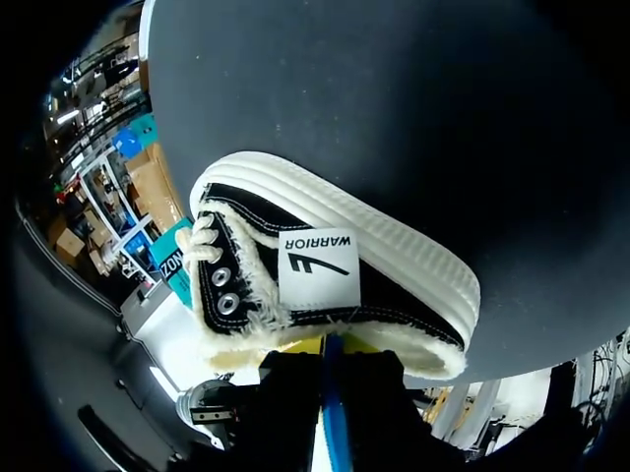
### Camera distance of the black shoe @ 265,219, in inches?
4.4

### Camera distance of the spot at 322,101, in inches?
3.3

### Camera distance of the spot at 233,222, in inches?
4.4

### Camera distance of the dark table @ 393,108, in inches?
2.7

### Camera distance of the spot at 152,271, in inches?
102.9

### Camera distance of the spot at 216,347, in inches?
3.0

